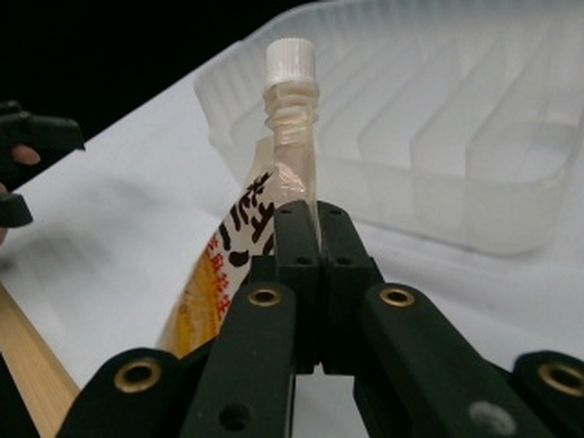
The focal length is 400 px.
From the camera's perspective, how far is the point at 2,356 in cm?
27.0

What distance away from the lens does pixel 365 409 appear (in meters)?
0.078

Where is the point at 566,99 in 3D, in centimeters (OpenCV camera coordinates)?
(16.6, -7.2, 24.6)

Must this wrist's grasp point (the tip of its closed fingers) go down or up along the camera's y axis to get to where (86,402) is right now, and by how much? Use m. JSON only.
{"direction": "down", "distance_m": 0.016}

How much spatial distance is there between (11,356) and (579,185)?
37.1 centimetres

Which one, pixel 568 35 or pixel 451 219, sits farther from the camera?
pixel 568 35

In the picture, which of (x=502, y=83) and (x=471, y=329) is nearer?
(x=471, y=329)

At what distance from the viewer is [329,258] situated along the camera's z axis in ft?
0.273

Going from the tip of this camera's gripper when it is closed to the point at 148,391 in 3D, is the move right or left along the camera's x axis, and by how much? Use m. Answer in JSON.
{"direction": "left", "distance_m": 0.023}

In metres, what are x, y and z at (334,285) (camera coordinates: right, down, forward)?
(0.009, 0.013, 0.081)

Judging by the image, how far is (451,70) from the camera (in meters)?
0.265

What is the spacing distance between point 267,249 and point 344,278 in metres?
0.061

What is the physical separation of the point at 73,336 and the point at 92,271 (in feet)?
0.204

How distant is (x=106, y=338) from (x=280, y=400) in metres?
0.228

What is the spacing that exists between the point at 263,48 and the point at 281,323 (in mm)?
290

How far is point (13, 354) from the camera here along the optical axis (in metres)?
0.265

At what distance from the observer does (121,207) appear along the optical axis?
363 mm

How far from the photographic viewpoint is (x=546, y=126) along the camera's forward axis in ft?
0.848

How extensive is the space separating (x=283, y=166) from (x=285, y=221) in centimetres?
4.1

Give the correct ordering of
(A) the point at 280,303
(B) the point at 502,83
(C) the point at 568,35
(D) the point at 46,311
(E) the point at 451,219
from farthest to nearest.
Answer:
(D) the point at 46,311, (B) the point at 502,83, (C) the point at 568,35, (E) the point at 451,219, (A) the point at 280,303

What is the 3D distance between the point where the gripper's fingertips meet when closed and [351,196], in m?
0.125

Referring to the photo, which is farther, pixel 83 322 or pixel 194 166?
pixel 194 166

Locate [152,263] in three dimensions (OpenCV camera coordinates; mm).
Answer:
(-102, 33, 283)

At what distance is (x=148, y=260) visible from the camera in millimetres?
289

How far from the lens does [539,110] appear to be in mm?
246

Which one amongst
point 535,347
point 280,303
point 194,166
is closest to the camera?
point 280,303

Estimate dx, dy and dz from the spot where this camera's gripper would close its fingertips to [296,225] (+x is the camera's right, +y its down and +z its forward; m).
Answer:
(-0.002, -0.007, -0.012)
